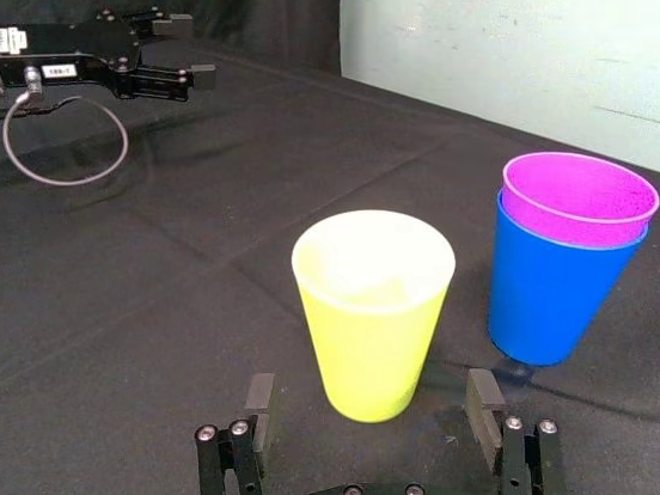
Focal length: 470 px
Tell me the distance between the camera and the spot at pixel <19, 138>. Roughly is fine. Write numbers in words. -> Nineteen inches
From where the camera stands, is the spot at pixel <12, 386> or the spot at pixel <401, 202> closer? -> The spot at pixel <12, 386>
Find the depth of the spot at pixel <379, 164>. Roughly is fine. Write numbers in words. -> Seventeen inches
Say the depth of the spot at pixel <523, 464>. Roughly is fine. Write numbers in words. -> Six inches
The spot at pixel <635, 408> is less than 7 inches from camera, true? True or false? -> False
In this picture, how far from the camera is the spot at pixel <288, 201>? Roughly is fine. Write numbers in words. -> Fifteen inches
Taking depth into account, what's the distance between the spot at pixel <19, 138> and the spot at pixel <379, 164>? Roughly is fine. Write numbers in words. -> Fifteen inches
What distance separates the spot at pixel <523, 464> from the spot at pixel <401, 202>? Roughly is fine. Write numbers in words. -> Ten inches
